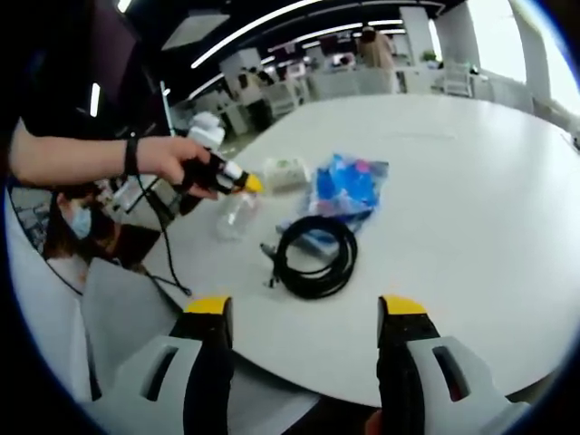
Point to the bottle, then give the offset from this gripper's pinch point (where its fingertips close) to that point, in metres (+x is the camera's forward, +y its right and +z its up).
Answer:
(232, 216), offset (0.236, -0.144, 0.048)

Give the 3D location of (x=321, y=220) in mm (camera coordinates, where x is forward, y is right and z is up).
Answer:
(257, 29, -11)

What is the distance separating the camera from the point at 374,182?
312mm

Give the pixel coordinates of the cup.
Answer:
(285, 172)

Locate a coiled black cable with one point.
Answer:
(315, 256)

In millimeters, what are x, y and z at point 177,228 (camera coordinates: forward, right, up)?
(442, -330, -44)

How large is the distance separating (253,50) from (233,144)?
7.131 feet

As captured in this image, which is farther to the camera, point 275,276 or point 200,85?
point 200,85

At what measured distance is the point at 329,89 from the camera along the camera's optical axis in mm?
1017

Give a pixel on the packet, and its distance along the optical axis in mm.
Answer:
[349,186], 314 mm

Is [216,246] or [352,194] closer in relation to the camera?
[352,194]

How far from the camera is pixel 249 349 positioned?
182mm

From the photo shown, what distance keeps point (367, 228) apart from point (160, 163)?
0.32 metres

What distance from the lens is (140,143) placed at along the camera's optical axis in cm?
19.5

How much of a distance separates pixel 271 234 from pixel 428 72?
3.52 m

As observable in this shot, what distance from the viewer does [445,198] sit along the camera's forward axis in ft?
0.82

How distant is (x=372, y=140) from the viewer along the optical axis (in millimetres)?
454

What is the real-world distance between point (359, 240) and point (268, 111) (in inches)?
135.17

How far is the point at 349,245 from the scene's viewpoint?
23.8cm

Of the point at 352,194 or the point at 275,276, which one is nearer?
the point at 275,276

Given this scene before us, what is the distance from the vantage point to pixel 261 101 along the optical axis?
9.781ft
